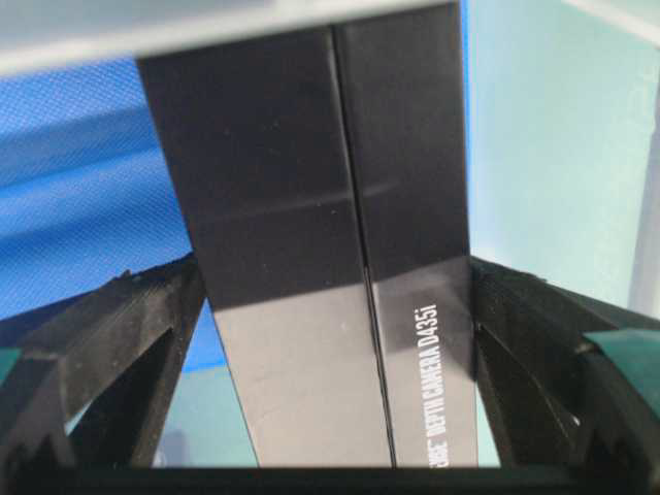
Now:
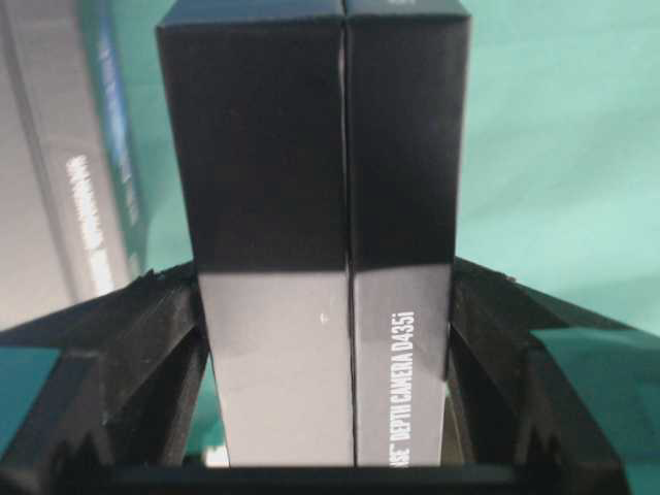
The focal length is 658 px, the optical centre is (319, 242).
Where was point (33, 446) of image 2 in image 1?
on the gripper
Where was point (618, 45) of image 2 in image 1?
out of view
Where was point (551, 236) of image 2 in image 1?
out of view
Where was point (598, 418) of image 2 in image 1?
on the gripper
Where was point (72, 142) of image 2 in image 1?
out of view
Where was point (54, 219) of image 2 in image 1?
out of view
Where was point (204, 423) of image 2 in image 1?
out of view
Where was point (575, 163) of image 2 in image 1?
out of view
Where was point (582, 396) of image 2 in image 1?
on the gripper
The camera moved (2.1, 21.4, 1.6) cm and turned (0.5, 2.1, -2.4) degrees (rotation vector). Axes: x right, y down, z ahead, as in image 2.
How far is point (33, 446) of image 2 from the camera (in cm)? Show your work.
Match in image 1: it moves with the camera, so can't triangulate
Depth by eye ≈ 8.1 cm
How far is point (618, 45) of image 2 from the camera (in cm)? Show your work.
Match in image 1: out of view, so can't triangulate
Depth by eye ≈ 35.3 cm
